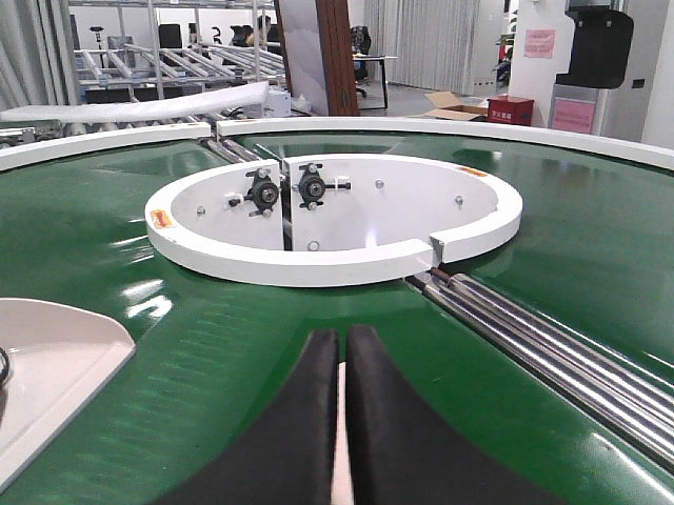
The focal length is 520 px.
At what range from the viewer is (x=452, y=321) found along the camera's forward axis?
595mm

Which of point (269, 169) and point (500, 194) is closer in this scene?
point (500, 194)

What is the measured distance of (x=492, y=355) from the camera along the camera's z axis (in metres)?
0.53

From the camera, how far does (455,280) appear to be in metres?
0.69

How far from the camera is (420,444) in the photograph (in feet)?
0.23

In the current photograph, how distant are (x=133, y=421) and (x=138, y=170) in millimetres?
873

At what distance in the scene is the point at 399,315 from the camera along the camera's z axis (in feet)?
1.99

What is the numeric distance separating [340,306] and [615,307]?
0.33 metres

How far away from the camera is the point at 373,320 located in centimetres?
59.7

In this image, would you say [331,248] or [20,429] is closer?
[20,429]

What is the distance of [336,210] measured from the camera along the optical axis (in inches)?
47.33

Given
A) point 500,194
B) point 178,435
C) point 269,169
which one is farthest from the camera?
point 269,169

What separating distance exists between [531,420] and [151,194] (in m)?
0.84

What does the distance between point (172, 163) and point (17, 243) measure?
0.52 m

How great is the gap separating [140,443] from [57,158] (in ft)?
3.63

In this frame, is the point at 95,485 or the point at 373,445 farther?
the point at 95,485

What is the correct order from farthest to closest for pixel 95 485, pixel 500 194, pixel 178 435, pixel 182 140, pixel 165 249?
pixel 182 140
pixel 500 194
pixel 165 249
pixel 178 435
pixel 95 485

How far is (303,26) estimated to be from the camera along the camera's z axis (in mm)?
2137

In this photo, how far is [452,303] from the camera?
634 millimetres

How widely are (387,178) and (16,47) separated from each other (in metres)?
2.09

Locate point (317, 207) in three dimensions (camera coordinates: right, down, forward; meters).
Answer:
(-0.045, -0.063, 1.192)

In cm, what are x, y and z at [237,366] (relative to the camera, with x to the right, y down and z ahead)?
(-9.8, 13.0, 51.4)

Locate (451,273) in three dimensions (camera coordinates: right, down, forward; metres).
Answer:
(0.158, 0.053, 0.725)
